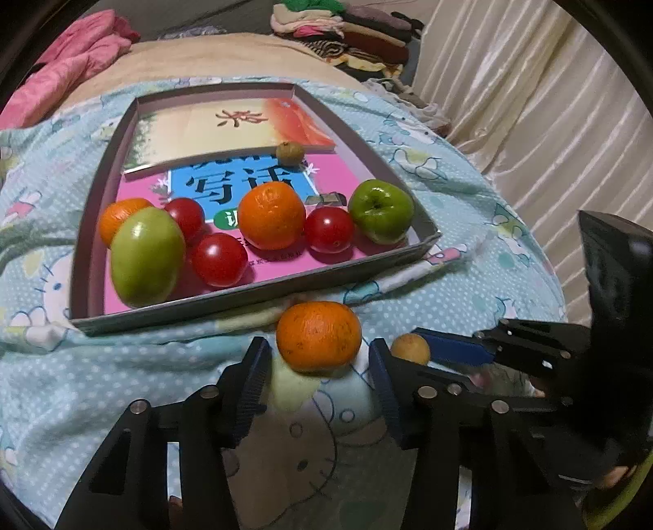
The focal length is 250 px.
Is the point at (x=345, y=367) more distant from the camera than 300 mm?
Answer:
nope
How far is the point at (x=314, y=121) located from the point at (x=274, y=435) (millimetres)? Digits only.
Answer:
299
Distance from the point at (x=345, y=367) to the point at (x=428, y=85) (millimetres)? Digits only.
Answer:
1883
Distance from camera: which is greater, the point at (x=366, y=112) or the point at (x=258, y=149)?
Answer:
point at (x=366, y=112)
